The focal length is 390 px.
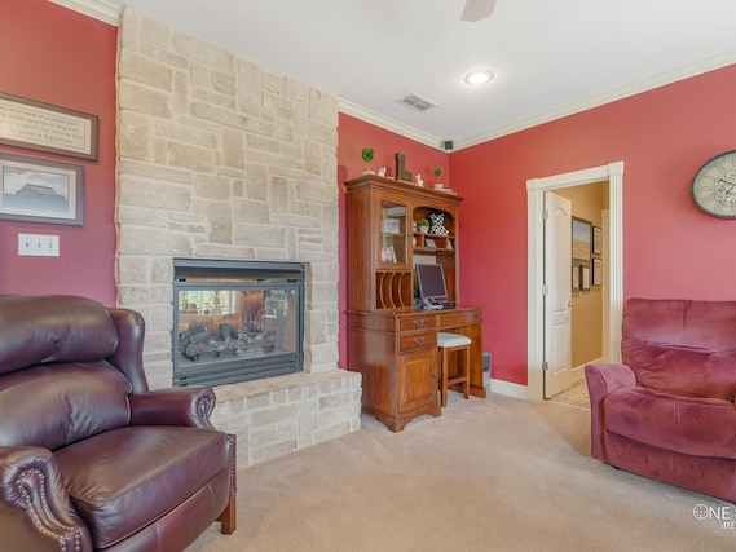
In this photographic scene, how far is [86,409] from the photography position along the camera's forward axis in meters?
1.68

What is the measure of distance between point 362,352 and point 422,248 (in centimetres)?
117

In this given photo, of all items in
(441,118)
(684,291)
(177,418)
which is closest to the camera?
(177,418)

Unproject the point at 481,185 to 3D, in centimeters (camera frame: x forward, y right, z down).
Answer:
(406, 122, -97)

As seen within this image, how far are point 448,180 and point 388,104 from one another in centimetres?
131

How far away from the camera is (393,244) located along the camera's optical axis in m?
3.46

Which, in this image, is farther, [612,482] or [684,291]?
[684,291]

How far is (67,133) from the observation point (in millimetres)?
2154

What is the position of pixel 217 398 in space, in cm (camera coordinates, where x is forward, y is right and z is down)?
(240, -92, 75)

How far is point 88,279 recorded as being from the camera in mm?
2230

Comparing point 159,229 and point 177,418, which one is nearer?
point 177,418

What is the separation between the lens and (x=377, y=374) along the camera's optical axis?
123 inches

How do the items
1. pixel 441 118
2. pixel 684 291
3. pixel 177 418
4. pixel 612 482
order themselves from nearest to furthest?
pixel 177 418 < pixel 612 482 < pixel 684 291 < pixel 441 118

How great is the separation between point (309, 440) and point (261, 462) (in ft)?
1.18

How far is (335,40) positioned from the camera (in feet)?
8.14

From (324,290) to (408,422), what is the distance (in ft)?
4.08

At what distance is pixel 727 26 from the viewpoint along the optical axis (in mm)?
2258

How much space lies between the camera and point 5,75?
6.57 feet

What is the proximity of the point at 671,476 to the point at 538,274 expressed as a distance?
6.38 feet

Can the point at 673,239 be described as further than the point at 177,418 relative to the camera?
Yes

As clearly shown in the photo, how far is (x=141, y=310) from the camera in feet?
7.58

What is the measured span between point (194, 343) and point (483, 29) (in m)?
2.73

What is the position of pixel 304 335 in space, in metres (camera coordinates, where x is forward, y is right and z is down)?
(3.09, -0.50, 0.47)
